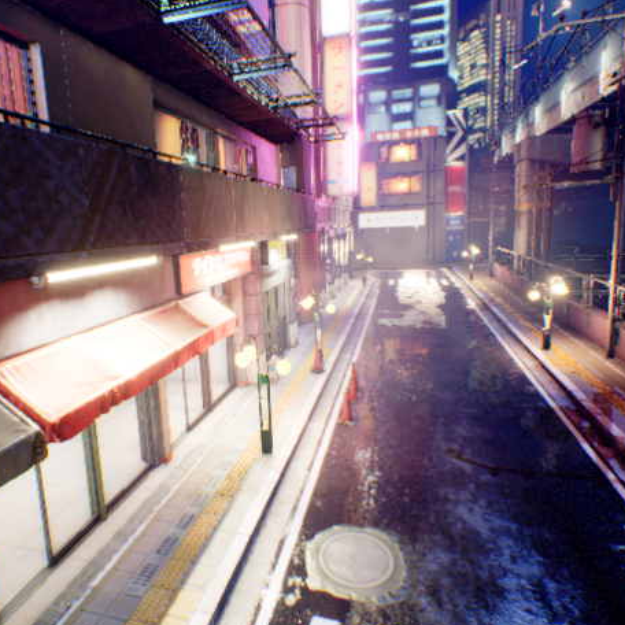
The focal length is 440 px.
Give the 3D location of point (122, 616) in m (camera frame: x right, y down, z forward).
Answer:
(-2.28, 3.62, 5.20)

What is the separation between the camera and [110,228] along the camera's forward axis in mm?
4422

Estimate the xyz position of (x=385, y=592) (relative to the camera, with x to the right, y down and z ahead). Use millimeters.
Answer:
(908, 3583, 5926)

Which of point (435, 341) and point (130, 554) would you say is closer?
point (130, 554)

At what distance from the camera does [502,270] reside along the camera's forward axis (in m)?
29.8

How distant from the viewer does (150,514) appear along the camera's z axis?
276 inches

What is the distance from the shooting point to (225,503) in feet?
23.9

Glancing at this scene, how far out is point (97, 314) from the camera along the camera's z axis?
5839mm

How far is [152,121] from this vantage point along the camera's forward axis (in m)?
7.49

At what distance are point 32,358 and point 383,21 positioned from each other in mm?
75226

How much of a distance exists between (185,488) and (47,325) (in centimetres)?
413

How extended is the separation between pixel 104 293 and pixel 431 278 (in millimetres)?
31562

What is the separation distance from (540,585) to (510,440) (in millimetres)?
4020

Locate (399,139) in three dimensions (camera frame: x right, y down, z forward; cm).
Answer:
(797, -1627, 4132)

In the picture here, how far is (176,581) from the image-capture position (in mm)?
5701

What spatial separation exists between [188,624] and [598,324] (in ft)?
50.3

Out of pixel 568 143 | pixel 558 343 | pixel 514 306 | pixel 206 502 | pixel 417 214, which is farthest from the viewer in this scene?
pixel 417 214

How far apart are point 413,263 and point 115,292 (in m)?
39.7

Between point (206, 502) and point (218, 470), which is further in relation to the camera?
point (218, 470)

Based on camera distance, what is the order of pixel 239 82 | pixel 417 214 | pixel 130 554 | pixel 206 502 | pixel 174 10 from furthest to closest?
pixel 417 214 > pixel 239 82 > pixel 206 502 > pixel 130 554 > pixel 174 10

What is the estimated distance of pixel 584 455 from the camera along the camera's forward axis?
30.4 ft

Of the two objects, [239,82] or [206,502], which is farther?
[239,82]

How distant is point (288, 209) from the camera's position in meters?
11.8
